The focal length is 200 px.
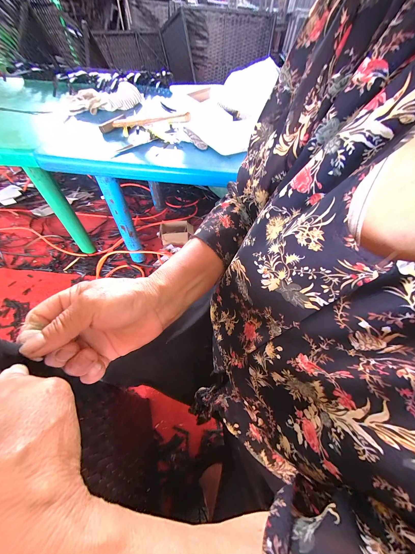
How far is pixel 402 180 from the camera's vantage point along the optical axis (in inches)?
4.47

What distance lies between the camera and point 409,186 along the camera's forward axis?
11.2cm

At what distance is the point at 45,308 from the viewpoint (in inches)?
6.35

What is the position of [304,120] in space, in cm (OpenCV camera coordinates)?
(7.8, -12.5, 15.9)

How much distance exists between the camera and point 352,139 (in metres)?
0.119

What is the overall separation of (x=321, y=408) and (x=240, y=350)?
0.277 feet

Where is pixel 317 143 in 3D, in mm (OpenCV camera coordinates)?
(80, -97, 145)

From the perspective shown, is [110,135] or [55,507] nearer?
[55,507]

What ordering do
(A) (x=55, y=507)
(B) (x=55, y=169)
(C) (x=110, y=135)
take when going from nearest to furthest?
(A) (x=55, y=507) → (B) (x=55, y=169) → (C) (x=110, y=135)

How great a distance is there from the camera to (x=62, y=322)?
14.5cm

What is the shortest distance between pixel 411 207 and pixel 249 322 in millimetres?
152

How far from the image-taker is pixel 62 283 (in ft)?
2.753

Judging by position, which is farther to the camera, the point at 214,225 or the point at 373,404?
the point at 214,225

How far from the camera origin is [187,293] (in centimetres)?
20.2

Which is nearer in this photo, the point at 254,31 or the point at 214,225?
the point at 214,225

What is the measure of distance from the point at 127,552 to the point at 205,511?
60.2 centimetres

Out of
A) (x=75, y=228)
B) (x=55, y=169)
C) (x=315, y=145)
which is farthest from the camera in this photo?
(x=75, y=228)

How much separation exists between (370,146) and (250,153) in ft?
0.397

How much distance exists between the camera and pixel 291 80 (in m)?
0.170

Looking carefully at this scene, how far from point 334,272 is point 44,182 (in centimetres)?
88.5

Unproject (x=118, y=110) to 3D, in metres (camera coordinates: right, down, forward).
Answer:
(-0.300, -0.559, 0.664)

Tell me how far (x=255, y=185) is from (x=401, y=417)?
20.5 cm

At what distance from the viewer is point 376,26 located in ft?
0.381
